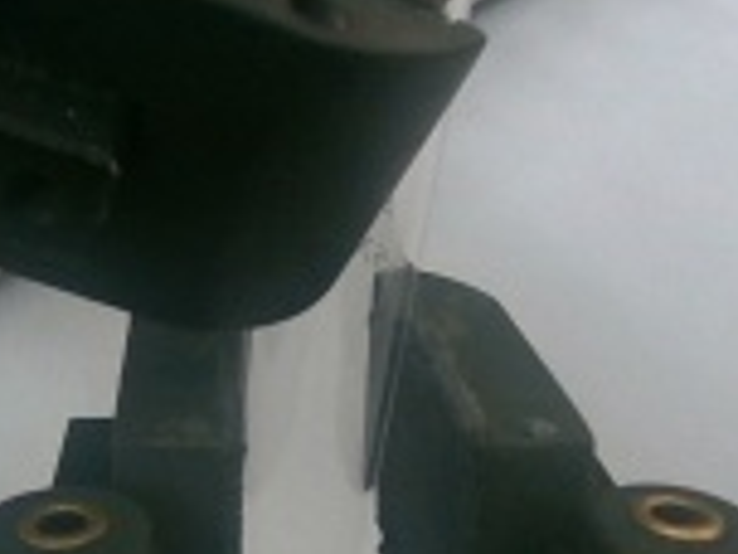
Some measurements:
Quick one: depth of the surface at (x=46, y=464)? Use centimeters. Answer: 20.7 cm
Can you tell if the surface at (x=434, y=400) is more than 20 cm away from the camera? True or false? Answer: false
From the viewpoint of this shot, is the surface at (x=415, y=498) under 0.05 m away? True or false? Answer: false
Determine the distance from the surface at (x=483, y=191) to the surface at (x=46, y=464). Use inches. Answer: 4.8 in
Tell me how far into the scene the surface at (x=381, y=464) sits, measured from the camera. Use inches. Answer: 3.9 in
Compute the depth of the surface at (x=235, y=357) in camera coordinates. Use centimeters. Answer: 8.7 cm
